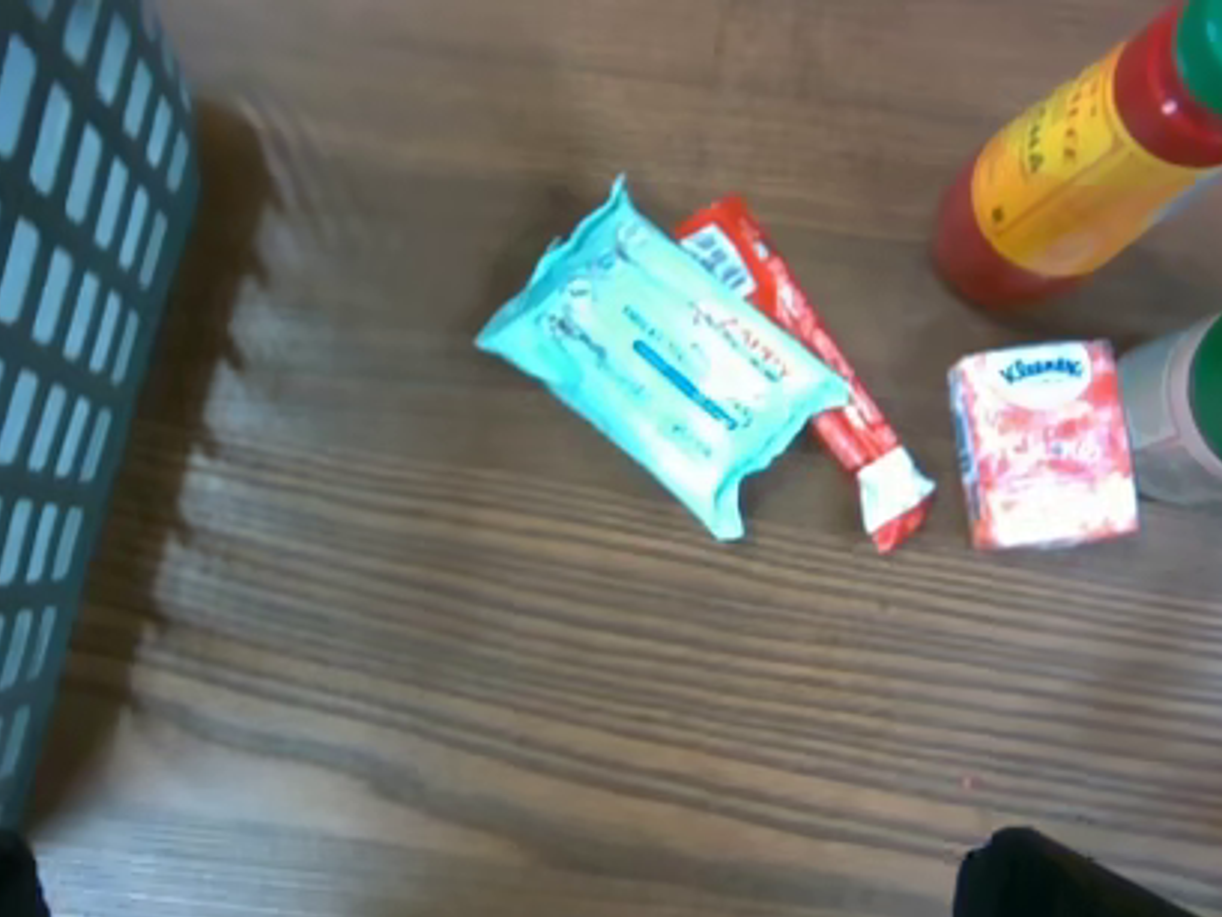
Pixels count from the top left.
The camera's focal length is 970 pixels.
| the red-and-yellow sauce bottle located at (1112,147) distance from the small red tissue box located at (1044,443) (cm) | 11.4 |
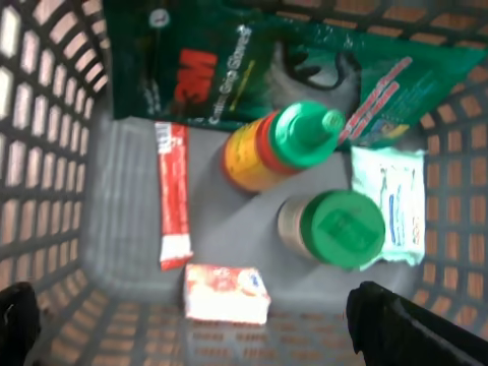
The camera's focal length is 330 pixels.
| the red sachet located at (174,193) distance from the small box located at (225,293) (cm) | 10.7 |
